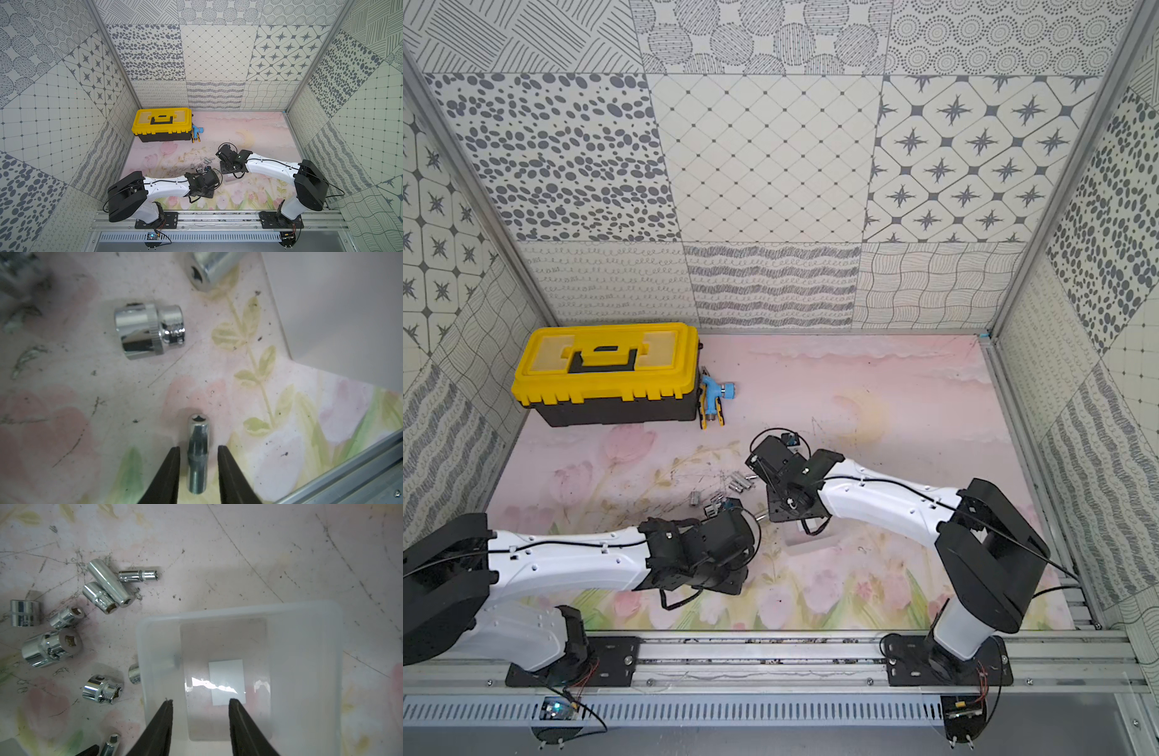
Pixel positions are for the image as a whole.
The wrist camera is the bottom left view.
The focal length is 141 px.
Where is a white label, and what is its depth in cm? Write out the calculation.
Pixel: (226, 681)
Endpoints: (213, 684), (244, 681)
Apparent size = √((244 − 213)² + (684 − 681)²) = 31 px
Actual size ≈ 3.3 cm
Distance = focal length × actual size ÷ apparent size = 141 × 3.3 ÷ 31 = 15.0 cm
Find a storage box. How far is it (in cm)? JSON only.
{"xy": [240, 609], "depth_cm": 14.5}
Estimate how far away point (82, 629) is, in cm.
15.9
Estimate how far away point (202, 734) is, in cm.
16.1
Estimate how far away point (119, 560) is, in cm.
14.9
